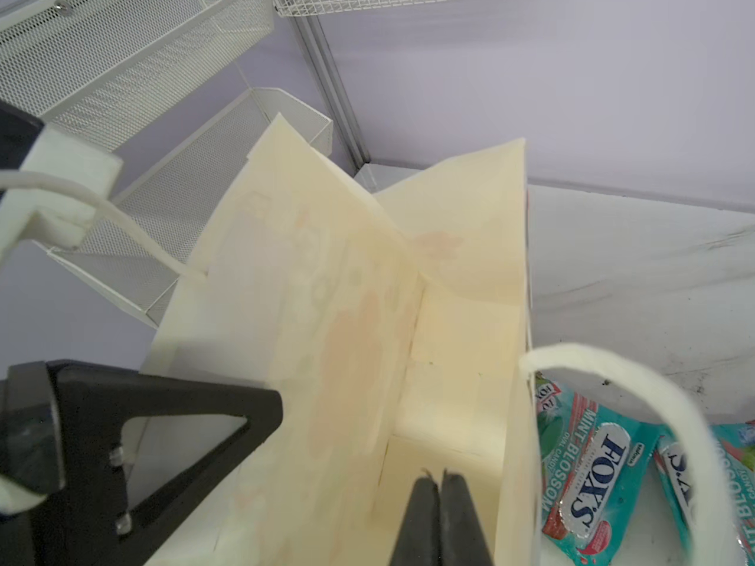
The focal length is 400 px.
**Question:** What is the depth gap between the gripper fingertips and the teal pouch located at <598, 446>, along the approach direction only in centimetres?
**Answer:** 19.5

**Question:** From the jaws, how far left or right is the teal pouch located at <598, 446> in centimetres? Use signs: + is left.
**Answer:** -15.3

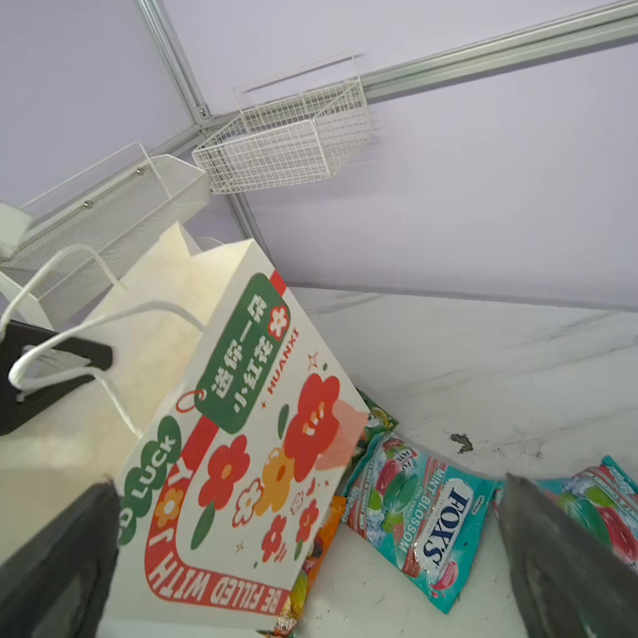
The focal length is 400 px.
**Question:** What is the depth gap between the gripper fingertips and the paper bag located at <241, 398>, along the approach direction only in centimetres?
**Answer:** 14.8

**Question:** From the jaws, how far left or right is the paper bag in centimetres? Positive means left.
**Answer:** +4.0

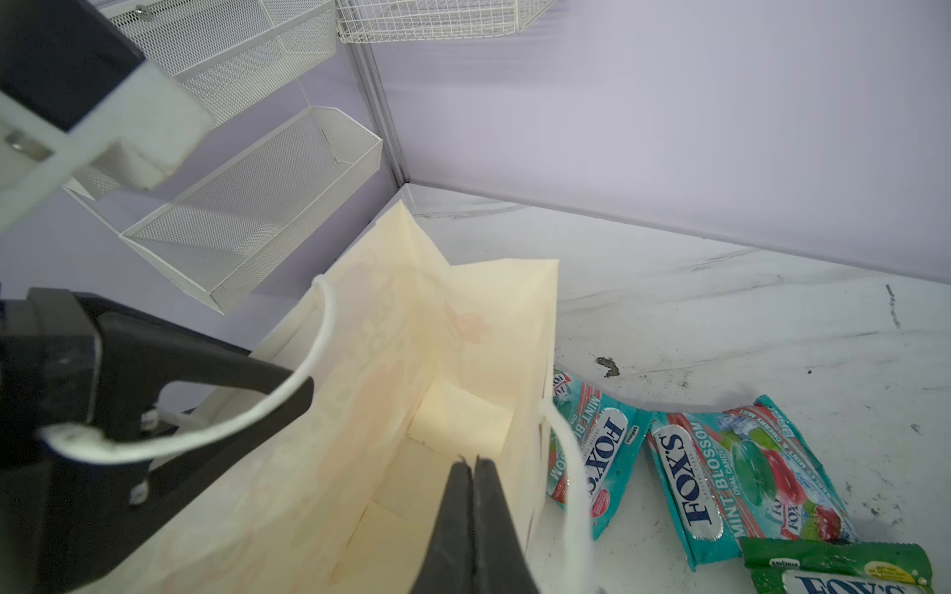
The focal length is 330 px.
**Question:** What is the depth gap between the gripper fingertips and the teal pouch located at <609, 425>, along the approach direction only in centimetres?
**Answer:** 19.8

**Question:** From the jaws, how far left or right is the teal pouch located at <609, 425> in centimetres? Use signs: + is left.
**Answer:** -15.5

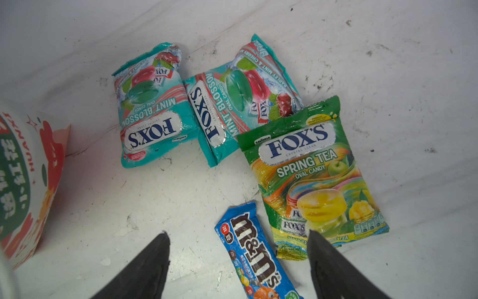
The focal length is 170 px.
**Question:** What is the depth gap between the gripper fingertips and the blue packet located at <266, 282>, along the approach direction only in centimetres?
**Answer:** 4.2

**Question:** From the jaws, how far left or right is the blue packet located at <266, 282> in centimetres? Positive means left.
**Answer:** -3.6

